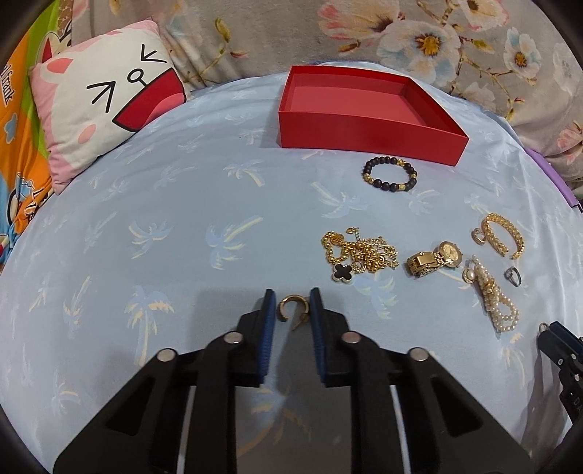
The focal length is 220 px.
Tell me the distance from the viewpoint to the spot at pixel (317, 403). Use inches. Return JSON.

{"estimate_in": 3.6}

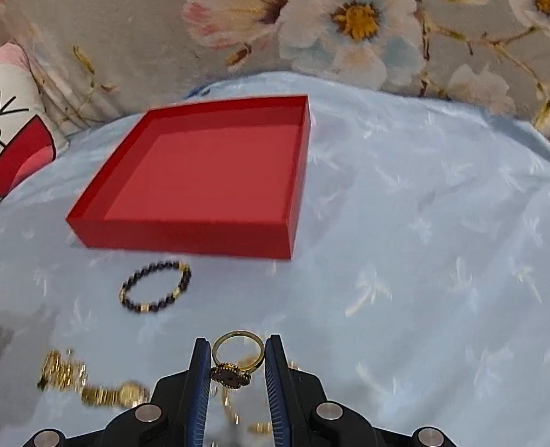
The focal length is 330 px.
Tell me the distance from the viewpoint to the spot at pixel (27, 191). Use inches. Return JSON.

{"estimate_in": 18.6}

